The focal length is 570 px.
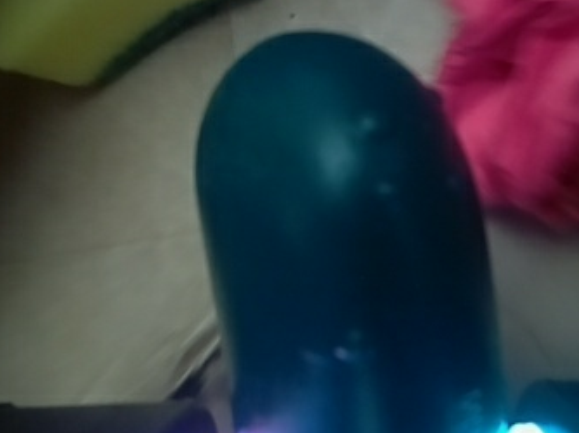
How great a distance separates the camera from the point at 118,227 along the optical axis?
0.127m

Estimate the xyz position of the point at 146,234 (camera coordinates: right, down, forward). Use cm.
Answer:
(-3.0, 0.4, 12.4)

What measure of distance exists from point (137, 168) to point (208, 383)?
1.86 inches

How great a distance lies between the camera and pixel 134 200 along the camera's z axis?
0.410 feet

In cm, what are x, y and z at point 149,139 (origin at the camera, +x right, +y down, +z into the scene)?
(-2.9, -1.6, 12.3)

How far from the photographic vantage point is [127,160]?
0.125 metres

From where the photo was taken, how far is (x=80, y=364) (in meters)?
0.130

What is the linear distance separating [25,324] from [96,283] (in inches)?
0.90

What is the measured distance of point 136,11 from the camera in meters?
0.105

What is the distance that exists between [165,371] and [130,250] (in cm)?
2.7

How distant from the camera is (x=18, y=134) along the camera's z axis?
136 millimetres

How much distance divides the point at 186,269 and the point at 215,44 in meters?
0.046

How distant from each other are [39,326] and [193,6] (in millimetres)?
80

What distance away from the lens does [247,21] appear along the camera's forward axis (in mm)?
113

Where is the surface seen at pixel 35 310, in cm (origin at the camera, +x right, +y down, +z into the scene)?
(-5.9, 2.2, 13.5)

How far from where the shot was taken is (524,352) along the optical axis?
9.8cm

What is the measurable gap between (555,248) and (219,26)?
7.7 centimetres

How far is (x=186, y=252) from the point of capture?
0.396 feet
